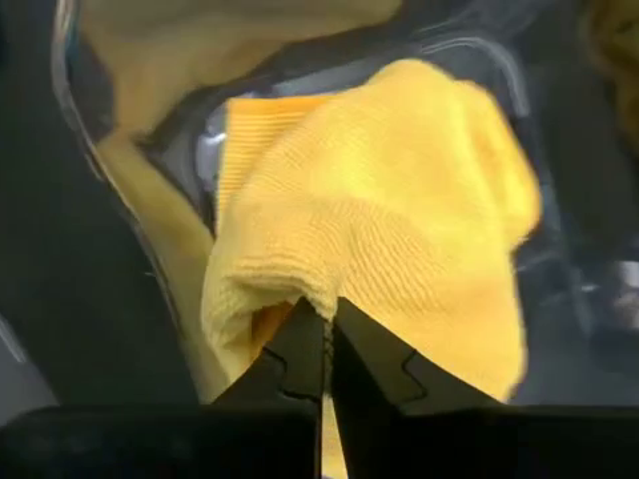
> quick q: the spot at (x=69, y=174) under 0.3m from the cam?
Yes.
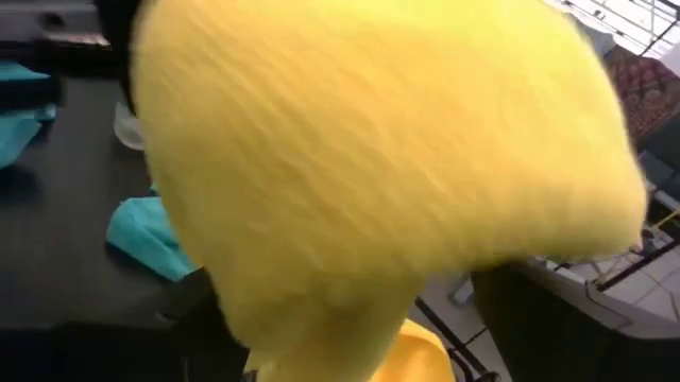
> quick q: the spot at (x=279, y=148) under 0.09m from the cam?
Yes.
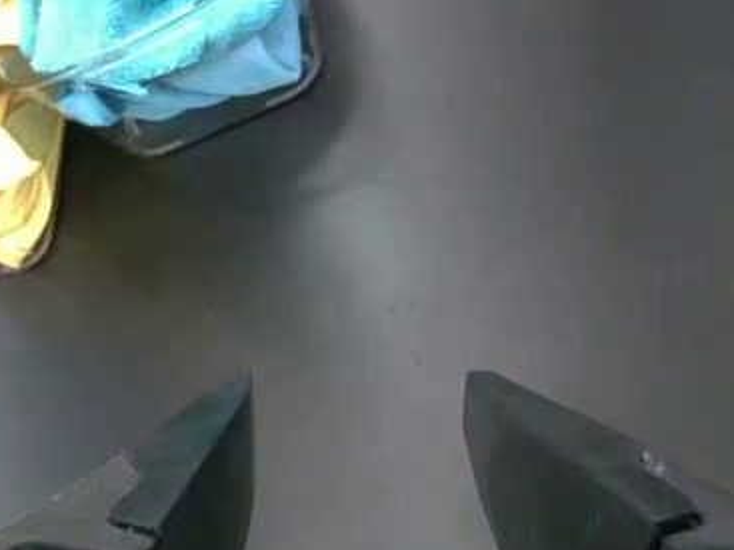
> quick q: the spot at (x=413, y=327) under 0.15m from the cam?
No.
